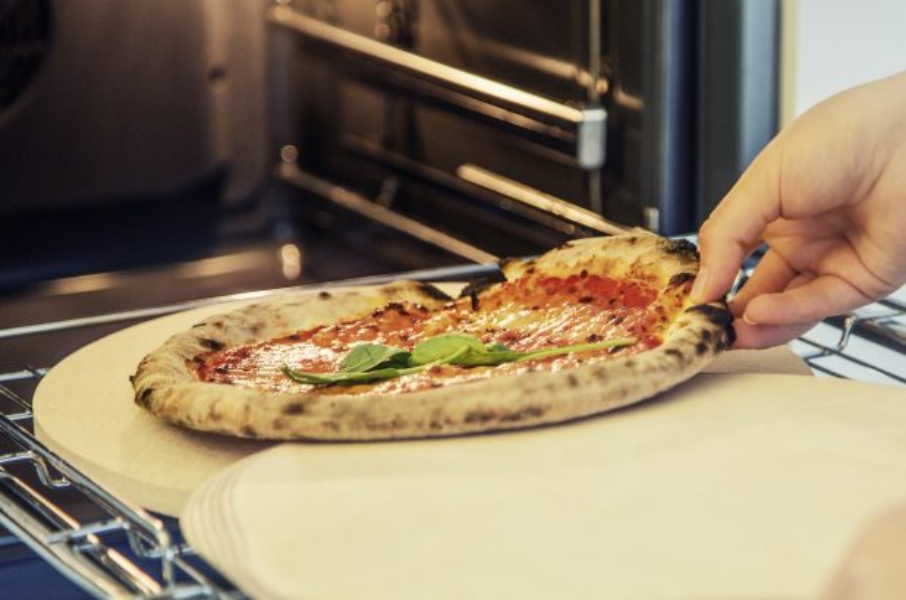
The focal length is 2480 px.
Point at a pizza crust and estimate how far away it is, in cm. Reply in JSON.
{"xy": [450, 401], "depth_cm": 106.8}
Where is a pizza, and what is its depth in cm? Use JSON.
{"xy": [444, 348], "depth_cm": 115.4}
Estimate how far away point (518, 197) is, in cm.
160.2
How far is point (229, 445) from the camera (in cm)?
112.2
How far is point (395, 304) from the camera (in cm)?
127.1
